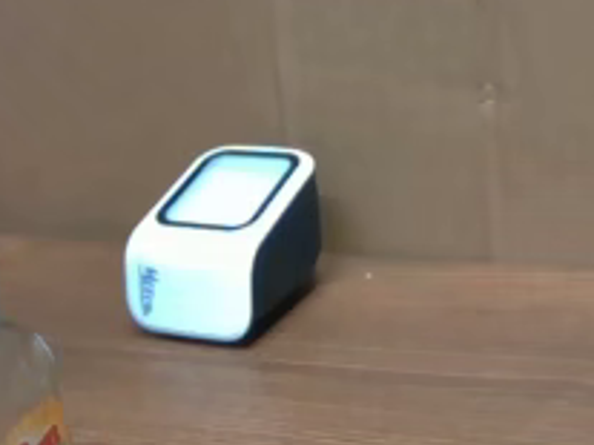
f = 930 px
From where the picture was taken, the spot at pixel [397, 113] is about 25.2 in away.
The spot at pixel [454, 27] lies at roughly 23.7 in from the camera.
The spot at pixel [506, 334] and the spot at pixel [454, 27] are 8.0 in apart.
